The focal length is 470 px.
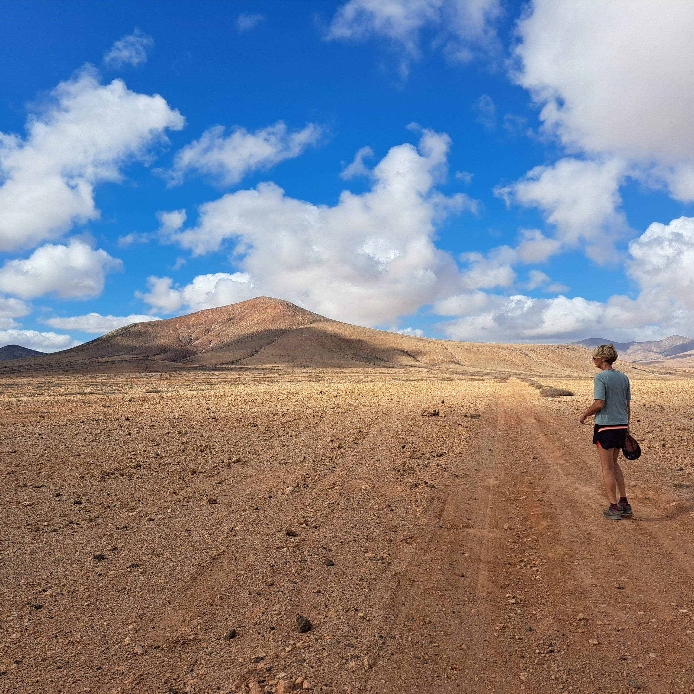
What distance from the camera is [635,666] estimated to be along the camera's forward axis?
10.6 ft

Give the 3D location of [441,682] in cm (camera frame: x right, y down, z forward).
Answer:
(62, 221, 313)

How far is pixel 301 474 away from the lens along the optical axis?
28.6 feet

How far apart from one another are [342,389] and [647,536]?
2458cm

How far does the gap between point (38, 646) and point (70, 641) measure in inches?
8.1

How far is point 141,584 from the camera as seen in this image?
454 centimetres

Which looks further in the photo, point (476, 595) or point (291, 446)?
point (291, 446)

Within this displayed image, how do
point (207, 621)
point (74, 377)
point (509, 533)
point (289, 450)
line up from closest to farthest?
point (207, 621) < point (509, 533) < point (289, 450) < point (74, 377)

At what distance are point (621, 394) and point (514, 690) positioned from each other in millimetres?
4533

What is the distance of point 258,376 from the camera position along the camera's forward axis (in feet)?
167

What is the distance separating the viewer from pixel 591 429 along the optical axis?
514 inches

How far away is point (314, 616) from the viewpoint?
12.8 feet

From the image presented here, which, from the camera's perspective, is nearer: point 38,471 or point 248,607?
point 248,607

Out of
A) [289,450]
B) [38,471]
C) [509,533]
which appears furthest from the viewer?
[289,450]

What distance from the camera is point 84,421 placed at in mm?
15008

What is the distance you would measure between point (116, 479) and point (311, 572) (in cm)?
532

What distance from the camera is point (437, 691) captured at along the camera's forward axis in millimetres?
3047

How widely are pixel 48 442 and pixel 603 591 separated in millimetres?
12126

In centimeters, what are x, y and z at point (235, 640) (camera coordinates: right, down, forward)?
(-84, 222, 359)

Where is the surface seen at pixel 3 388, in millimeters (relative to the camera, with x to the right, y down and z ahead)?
(-24711, 2978, 34125)

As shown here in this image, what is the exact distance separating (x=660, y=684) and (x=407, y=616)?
1739 millimetres

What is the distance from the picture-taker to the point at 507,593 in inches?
168

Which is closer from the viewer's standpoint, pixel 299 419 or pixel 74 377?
pixel 299 419
